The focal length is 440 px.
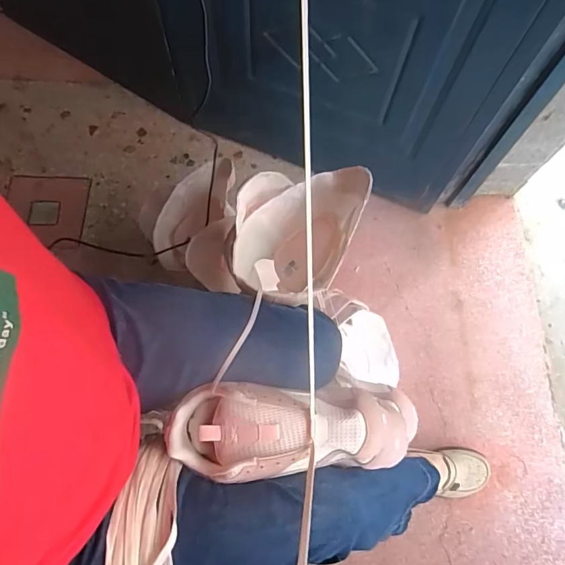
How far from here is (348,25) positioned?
71.3 cm

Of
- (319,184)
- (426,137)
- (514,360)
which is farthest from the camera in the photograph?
(514,360)

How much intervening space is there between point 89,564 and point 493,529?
77.3 centimetres

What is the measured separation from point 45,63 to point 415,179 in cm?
107.1

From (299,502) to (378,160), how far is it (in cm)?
75.0

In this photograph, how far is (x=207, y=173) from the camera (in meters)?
0.769

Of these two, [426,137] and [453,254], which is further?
[453,254]

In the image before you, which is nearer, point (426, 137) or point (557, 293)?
point (426, 137)

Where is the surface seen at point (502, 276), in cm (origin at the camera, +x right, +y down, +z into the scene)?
(52.3, -1.5, 104.3)

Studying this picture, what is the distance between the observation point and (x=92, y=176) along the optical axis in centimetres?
107.7

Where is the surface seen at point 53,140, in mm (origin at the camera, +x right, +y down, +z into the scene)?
(-601, -373, 1154)

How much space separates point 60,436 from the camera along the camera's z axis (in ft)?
1.097

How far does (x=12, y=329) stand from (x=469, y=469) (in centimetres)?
84.3

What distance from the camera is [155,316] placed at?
0.480 metres

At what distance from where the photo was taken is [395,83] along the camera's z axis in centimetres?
77.8

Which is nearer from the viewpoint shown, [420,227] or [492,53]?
[492,53]

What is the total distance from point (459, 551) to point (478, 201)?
0.776 metres

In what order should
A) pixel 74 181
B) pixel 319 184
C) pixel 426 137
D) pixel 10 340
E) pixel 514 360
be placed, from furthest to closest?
pixel 74 181 > pixel 514 360 > pixel 426 137 > pixel 319 184 > pixel 10 340

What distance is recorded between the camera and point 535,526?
0.865 meters

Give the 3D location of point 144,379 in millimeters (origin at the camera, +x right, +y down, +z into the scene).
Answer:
(-150, 106, 478)

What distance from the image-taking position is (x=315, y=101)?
880 mm

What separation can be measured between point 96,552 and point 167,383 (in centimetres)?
16.7

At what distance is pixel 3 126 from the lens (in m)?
1.173
